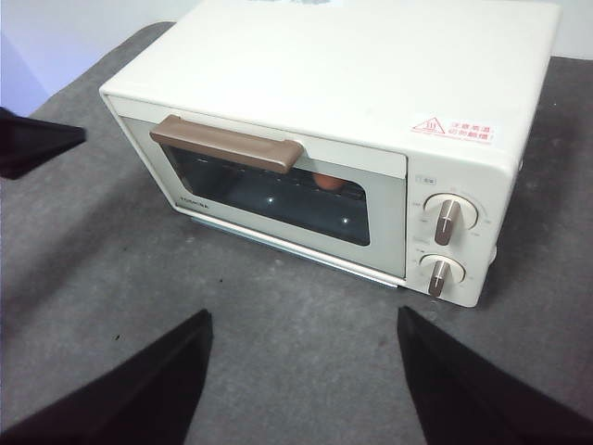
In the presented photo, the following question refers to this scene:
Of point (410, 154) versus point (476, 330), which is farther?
point (476, 330)

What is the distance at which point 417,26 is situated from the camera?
36.0 centimetres

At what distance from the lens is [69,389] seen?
1.392 feet

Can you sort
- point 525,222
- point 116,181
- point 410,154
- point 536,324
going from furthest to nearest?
point 116,181
point 525,222
point 536,324
point 410,154

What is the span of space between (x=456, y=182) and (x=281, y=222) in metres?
0.21

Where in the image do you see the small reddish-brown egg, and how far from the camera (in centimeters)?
(326, 181), 35.9 centimeters

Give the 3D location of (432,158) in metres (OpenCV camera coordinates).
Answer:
(0.081, -0.040, 0.265)

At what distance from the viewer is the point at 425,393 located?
0.325ft

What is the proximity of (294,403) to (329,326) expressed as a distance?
0.261 feet

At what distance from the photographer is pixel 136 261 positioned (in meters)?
0.52

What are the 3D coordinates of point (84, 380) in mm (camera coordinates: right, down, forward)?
(-223, 163, 428)

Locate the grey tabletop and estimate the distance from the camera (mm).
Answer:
(112, 279), 506 mm

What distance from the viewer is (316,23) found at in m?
0.39

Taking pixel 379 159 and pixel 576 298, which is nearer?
pixel 379 159

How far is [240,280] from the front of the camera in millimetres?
474

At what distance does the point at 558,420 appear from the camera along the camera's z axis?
0.07 meters

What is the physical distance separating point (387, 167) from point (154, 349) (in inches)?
8.89

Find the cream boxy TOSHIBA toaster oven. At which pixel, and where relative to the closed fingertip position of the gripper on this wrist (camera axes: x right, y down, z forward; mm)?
[306,103], offset (1, -119, 194)

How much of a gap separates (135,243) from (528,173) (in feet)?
1.61

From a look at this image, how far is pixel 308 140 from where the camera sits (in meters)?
0.31
